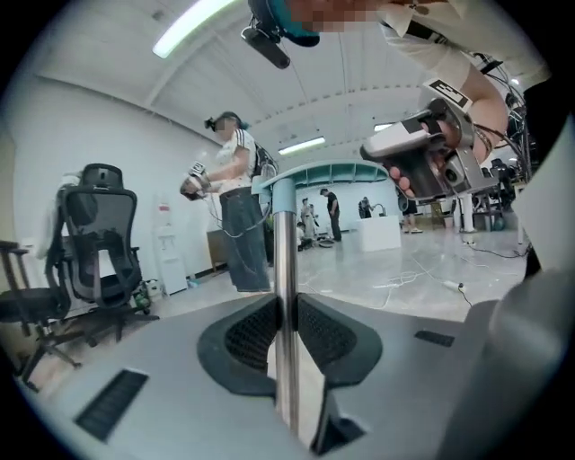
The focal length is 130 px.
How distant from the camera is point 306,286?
4.411ft

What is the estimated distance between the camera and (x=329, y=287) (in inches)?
48.90

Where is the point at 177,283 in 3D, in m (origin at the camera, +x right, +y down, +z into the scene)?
(-1.468, 0.717, 1.461)

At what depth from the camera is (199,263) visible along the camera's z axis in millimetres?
2038

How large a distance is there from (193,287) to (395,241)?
345.6cm

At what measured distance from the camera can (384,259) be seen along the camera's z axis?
5.463ft

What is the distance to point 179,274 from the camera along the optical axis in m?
1.51

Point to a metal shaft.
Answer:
(286, 359)

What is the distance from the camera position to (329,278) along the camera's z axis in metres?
1.46

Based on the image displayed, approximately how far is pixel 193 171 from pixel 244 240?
505mm

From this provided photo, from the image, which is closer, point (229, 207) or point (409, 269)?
point (229, 207)

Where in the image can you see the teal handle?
(282, 184)

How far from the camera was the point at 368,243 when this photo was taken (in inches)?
89.08

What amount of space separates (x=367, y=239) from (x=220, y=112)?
138.68 inches

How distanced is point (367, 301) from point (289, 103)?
3.17m

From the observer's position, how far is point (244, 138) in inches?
28.92

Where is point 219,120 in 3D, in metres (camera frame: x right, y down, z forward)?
(-0.493, -0.803, 0.775)

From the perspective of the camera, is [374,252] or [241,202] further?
[374,252]
